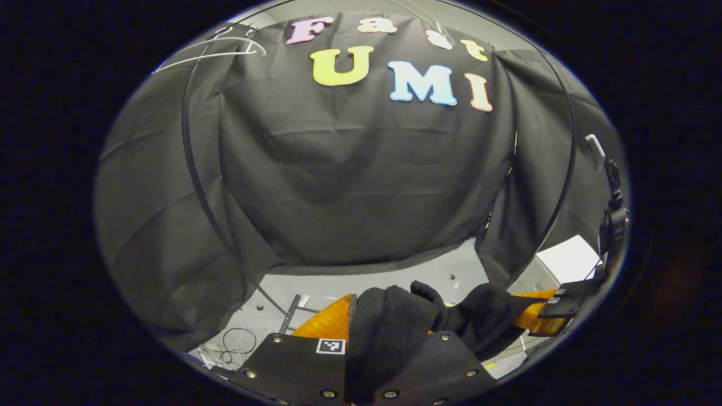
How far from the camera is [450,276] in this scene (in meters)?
1.064

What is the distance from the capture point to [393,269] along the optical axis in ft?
3.385

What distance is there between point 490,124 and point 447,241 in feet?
2.531

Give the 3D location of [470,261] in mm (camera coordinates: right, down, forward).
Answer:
(873, 510, 1173)

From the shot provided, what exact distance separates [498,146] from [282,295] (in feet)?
5.390

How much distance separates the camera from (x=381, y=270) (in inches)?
40.56

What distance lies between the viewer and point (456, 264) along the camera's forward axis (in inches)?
45.27

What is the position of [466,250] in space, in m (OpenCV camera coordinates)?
(0.876, 0.426, 1.262)

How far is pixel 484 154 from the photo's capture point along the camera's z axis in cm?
68.8

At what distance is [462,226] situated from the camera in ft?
2.935

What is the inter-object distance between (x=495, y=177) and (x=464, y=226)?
358 mm

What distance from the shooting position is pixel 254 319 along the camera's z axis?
0.859m

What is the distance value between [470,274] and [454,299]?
0.967 ft

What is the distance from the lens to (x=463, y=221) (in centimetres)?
87.2

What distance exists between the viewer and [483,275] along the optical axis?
3.468 ft

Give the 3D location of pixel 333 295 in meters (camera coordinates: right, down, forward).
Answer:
(-0.180, 0.674, 1.038)
